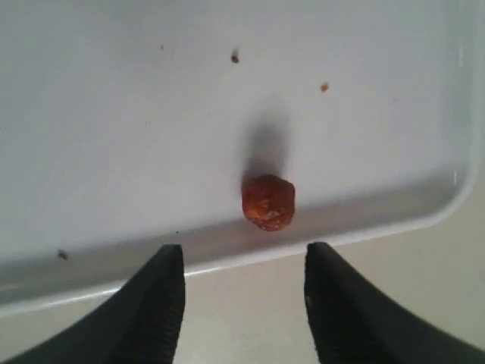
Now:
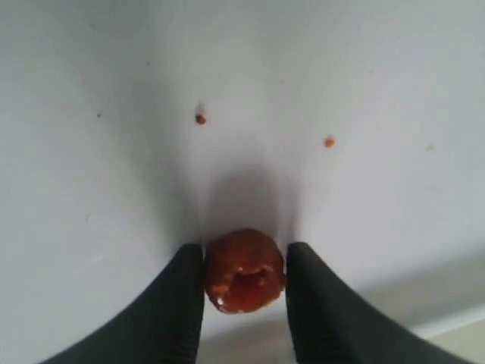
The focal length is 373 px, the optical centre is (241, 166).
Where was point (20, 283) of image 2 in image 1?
[95, 184]
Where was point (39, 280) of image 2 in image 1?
[108, 184]
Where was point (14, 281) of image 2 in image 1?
[90, 183]
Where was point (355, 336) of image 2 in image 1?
on the gripper
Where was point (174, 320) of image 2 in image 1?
on the gripper
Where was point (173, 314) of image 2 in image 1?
on the gripper
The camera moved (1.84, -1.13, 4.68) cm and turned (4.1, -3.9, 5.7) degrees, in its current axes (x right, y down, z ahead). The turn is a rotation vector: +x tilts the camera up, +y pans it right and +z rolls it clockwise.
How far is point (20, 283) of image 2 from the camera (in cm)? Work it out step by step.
Match in image 1: (95, 184)
Lens distortion: small
Corrected for the turn = (95, 184) rotated by (-4.1, 3.9, -5.7) degrees = (126, 223)
Disparity in x = 126 - 20 = 106 px
Pixels from centre = 126 - 241 = -115 px
Depth = (focal length * move right - pixels from centre * move ahead) / disparity = (373 * 1.84 - (-115) * 4.68) / 106 = (686.32 - (-538.2)) / 106 = 1224.52 / 106 = 11.6 cm
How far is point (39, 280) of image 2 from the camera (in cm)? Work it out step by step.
Match in image 1: (108, 184)
Lens distortion: small
Corrected for the turn = (108, 184) rotated by (-4.1, 3.9, -5.7) degrees = (139, 222)
Disparity in x = 139 - 39 = 100 px
Pixels from centre = 139 - 241 = -102 px
Depth = (focal length * move right - pixels from centre * move ahead) / disparity = (373 * 1.84 - (-102) * 4.68) / 100 = (686.32 - (-477.36)) / 100 = 1163.68 / 100 = 11.6 cm
